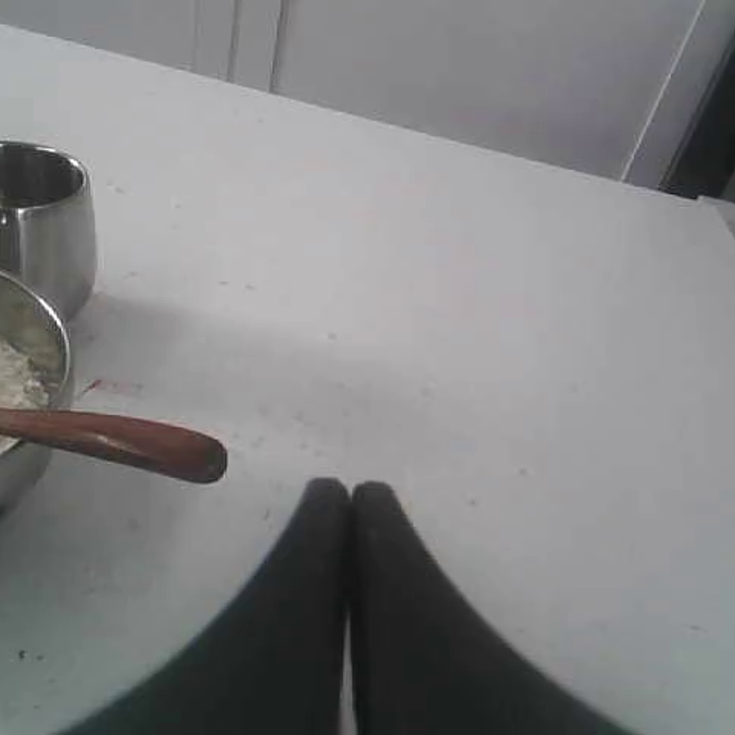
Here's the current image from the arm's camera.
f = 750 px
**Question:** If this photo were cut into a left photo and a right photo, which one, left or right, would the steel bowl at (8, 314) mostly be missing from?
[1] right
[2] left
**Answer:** 1

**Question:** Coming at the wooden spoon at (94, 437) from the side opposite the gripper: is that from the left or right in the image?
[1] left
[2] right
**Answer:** 1

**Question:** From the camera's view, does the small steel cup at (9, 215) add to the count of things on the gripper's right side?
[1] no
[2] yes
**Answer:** 1

